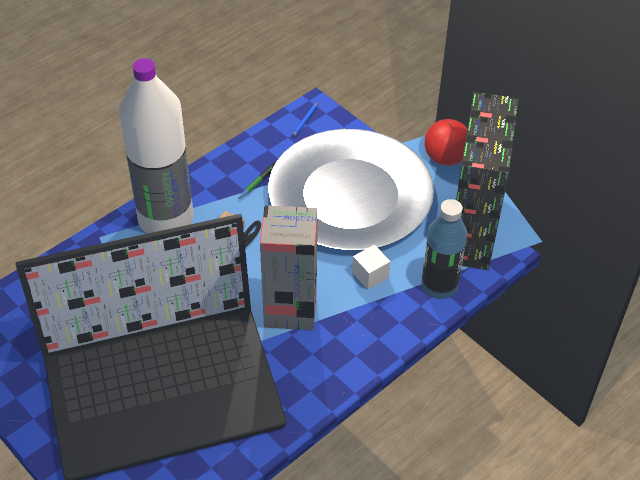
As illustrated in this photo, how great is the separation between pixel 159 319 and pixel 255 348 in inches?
5.63

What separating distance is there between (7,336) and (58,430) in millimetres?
191

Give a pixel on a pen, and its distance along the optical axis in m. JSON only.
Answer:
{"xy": [257, 180], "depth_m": 1.771}

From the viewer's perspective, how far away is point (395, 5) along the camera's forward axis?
139.80 inches

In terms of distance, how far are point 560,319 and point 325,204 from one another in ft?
2.770

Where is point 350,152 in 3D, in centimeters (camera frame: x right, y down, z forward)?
(5.1, -14.5, 181.6)

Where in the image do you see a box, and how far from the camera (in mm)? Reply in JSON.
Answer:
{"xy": [289, 266], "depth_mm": 1481}

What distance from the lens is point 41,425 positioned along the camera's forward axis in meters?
1.485

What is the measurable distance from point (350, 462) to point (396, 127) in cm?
110.2

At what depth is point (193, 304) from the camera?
1557 millimetres

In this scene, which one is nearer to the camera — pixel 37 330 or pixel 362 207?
pixel 37 330

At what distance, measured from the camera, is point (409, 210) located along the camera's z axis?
1729 millimetres

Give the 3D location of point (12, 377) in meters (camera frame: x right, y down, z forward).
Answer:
(-0.431, 0.193, 1.534)

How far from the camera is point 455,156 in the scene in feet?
5.793

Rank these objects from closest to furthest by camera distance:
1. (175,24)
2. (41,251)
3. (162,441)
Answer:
(162,441)
(41,251)
(175,24)

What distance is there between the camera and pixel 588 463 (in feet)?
8.148

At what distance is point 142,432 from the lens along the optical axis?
146.5cm

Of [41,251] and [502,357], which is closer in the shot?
[502,357]

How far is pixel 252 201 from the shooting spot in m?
1.753
